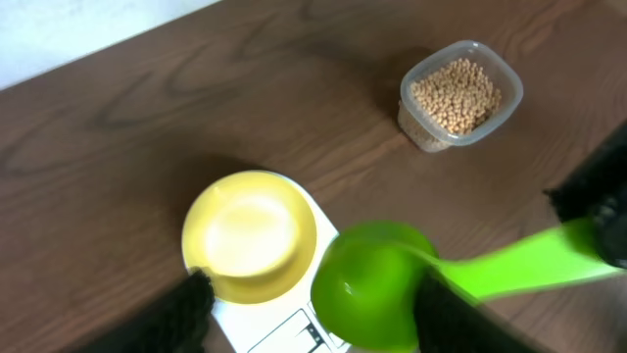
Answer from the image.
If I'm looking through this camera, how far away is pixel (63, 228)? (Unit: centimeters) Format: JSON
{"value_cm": 33.7}

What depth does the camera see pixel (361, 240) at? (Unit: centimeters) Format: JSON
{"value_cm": 9.7}

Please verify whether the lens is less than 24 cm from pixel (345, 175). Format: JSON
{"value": false}

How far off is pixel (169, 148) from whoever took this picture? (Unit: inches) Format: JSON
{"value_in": 15.3}

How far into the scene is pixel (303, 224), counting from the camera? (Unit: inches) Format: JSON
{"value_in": 12.4}

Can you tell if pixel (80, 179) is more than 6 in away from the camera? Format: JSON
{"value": true}

